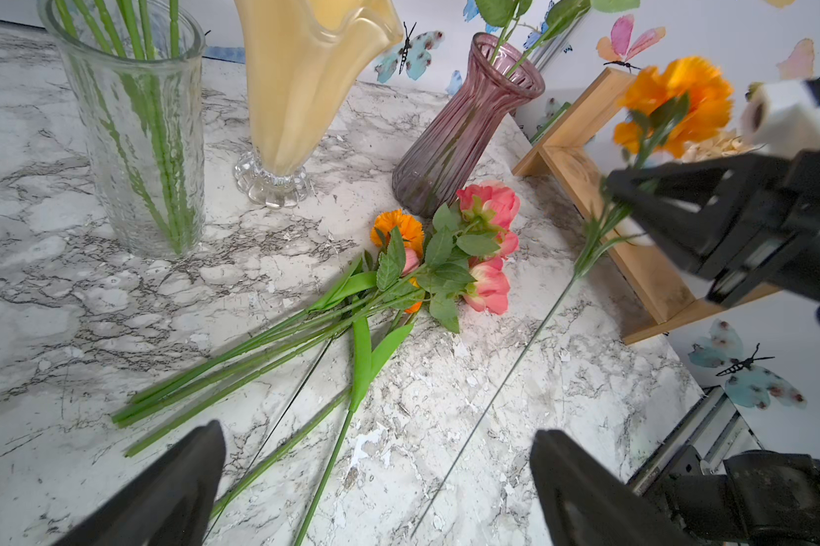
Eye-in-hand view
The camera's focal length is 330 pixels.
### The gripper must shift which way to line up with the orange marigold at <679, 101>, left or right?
right

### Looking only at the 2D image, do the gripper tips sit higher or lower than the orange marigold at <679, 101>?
lower

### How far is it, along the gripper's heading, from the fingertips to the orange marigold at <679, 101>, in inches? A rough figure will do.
7

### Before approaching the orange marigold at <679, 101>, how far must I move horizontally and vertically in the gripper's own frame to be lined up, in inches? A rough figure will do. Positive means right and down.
[8, -3]

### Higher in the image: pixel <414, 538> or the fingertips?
the fingertips

